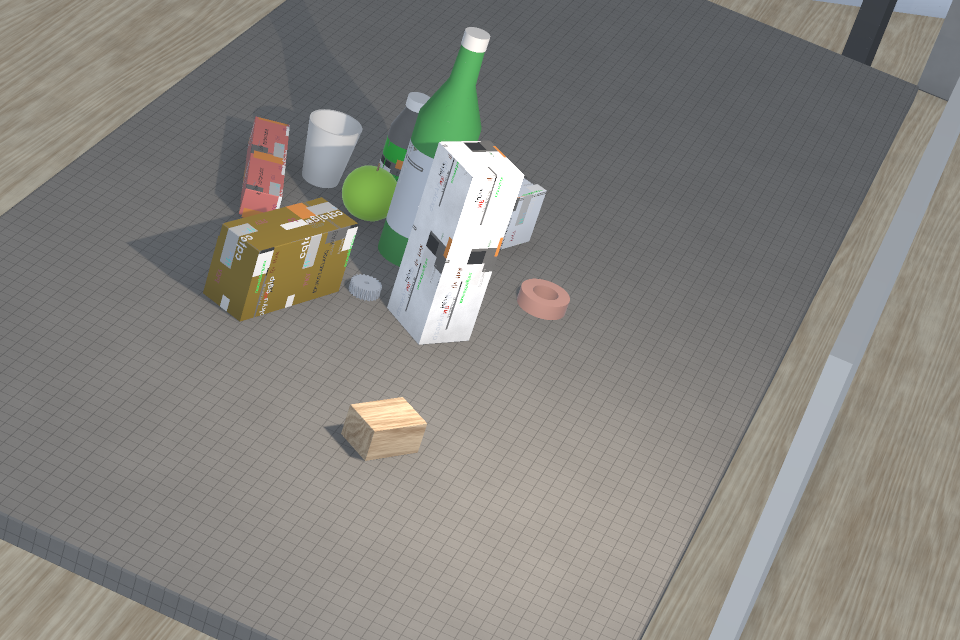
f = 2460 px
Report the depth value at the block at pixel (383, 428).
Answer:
2.56 meters
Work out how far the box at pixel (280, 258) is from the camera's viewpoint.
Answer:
2.72 meters
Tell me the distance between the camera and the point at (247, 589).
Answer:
2.33 meters
